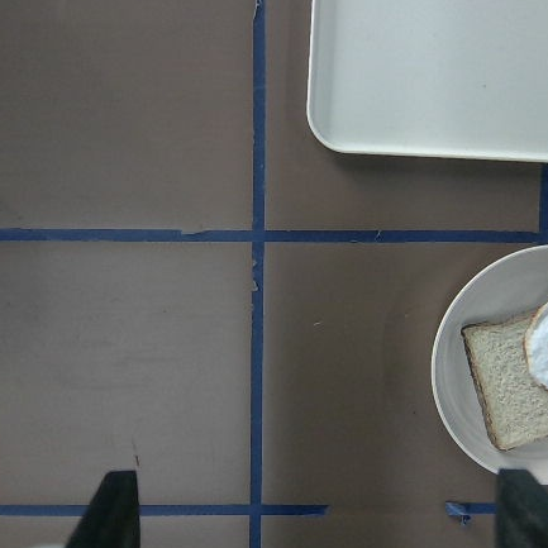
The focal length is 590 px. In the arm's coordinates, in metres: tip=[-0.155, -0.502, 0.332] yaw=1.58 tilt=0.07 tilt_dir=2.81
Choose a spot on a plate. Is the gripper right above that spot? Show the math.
Plate: pixel (453, 387)
Going straight down, the gripper lands at: (275, 324)
Error right in the image ≈ 0.148 m
Error up in the image ≈ -0.056 m
Image right, in the arm's axes = (cos(yaw), sin(yaw)) = (cos(1.58), sin(1.58)) = (-0.009, 1.000)
Image up, in the arm's axes = (-sin(yaw), cos(yaw)) = (-1.000, -0.009)
Move = error right × image right + error up × image up = 0.148 × (-0.009, 1.000) + (-0.056) × (-1.000, -0.009) = (0.055, 0.149) m
Target = tip + move = (-0.155, -0.502) + (0.055, 0.149) = (-0.100, -0.353) m
Distance to move = √(0.055² + 0.149²) = 0.159 m
Lined up (within 0.02 m)? 0.159 ≥ 0.02, so no
